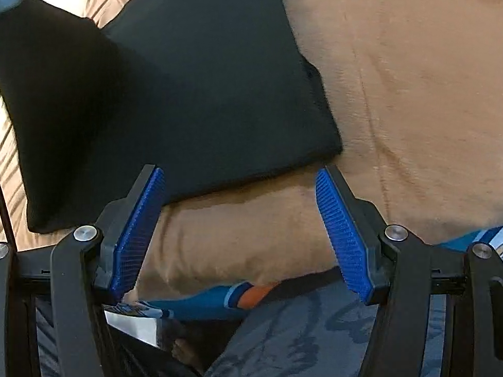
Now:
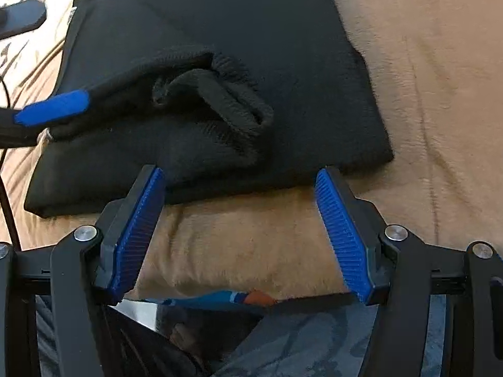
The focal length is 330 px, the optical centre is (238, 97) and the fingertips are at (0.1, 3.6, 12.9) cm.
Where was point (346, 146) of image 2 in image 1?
[304, 143]
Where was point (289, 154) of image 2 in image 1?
[258, 153]
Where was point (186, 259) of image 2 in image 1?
[177, 255]
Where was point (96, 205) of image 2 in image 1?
[92, 214]
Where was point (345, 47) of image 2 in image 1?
[301, 62]
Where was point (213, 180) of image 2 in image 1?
[197, 181]
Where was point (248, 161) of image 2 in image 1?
[225, 161]
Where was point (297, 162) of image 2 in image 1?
[266, 160]
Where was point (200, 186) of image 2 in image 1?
[186, 187]
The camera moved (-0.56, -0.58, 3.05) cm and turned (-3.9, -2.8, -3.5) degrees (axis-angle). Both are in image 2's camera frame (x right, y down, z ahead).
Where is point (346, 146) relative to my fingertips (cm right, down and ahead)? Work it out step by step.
Same point in image 1: (304, 143)
Lens distortion: too large to triangulate
Depth by eye ≈ 13.6 cm
Right of the camera ≈ 4.7 cm
Down from the camera ≈ 2.1 cm
From the fingertips = (right, down, depth) − fingertips = (4.7, 2.1, 13.6) − (0.1, 3.6, 12.9) = (4.6, -1.5, 0.7) cm
Between the fingers? maybe
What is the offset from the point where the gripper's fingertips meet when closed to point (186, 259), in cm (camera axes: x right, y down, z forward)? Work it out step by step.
Same point in image 1: (177, 255)
Lens distortion: large, but it has little effect on this depth
Without the rotation = (177, 255) rotated by (3.9, 2.8, 3.5) degrees = (187, 224)
Disparity in y = 224 − 259 = -35 px
Pixels from centre = 224 − 97 = 127 px
Depth = (focal length × move down − pixels from centre × move ahead) ÷ disparity = (330 × (-0.58) − 127 × 3.05) ÷ (-35) = (-191.4 − 387.35) ÷ (-35) = -578.75 ÷ (-35) = 16.5 cm
Right of the camera ≈ -2.9 cm
Down from the camera ≈ 9.0 cm
From the fingertips = (right, down, depth) − fingertips = (-2.9, 9.0, 16.5) − (0.1, 3.6, 12.9) = (-3.0, 5.4, 3.6) cm
Between the fingers? no
